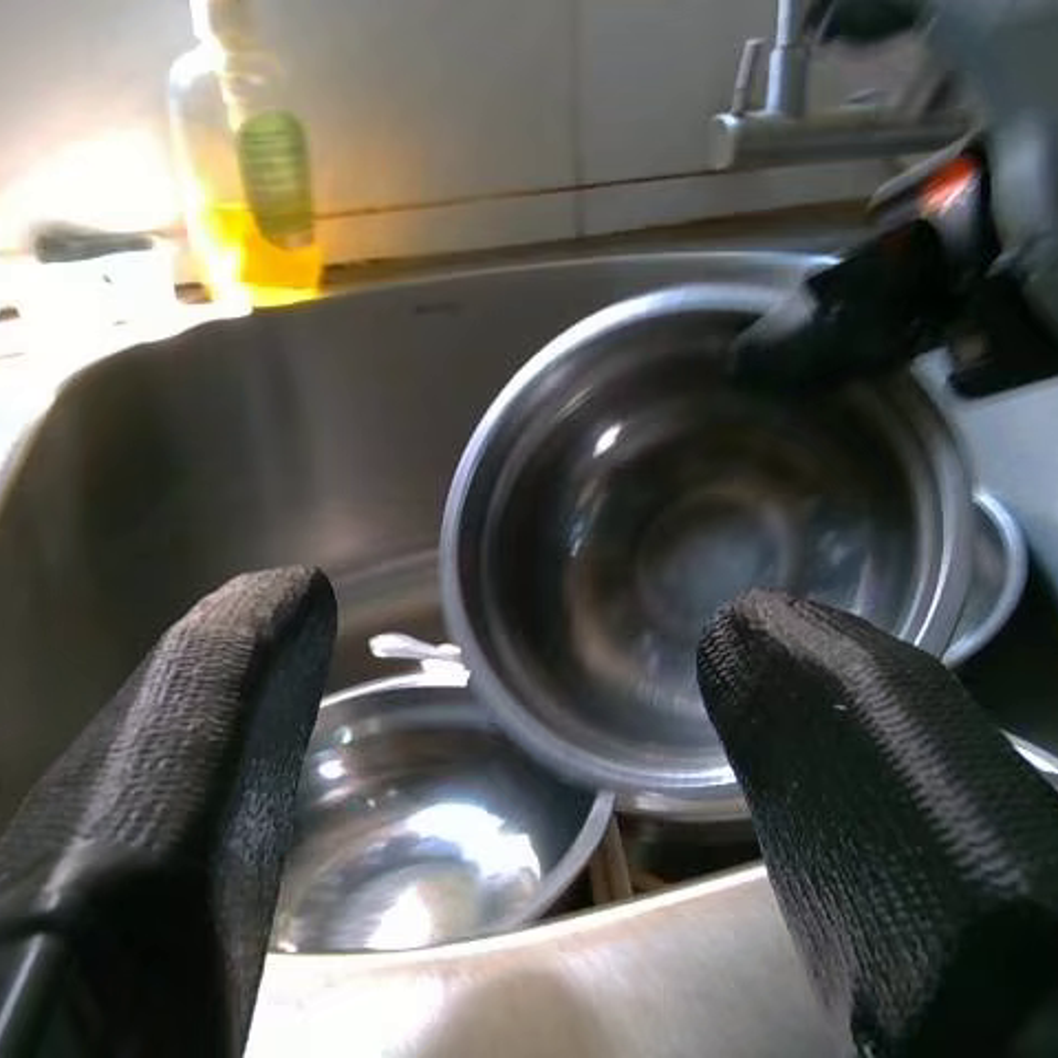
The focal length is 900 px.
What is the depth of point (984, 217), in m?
0.198
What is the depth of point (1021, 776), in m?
0.062
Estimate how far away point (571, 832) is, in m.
0.289
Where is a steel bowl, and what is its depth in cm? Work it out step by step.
Pixel: (631, 490)
Endpoints: (492, 711), (888, 377)
Span in the image = √((888 − 492)² + (711 − 377)²) = 518 px
Actual span ≈ 13.6 cm
Distance = focal length × actual span / span in the image = 900 × 13.6 / 518 = 23.6 cm
